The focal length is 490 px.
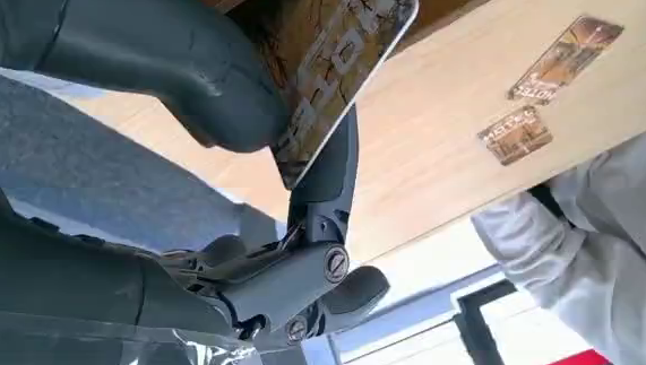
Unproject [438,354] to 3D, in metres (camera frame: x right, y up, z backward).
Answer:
(0.882, -1.320, -3.888)

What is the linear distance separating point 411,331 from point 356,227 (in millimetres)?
3459

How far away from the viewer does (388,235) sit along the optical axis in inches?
23.46

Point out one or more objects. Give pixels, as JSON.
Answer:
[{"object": "card", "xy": [330, 37]}]

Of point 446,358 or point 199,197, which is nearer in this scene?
point 199,197

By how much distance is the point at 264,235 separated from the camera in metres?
1.447

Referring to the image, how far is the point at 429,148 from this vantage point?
453 mm

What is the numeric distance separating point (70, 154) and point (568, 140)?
4.401 feet

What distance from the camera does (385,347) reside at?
12.875 ft

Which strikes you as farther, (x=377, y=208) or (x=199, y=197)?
(x=199, y=197)

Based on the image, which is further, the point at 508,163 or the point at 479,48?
the point at 508,163

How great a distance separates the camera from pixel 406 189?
19.97 inches

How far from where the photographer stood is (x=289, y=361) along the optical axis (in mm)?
1255

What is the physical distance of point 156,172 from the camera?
5.221ft

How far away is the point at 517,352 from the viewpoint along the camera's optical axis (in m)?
3.669

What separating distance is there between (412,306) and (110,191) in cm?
262.4

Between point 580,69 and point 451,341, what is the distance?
3.780m

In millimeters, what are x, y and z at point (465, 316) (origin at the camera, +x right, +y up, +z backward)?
(1053, -997, -3751)
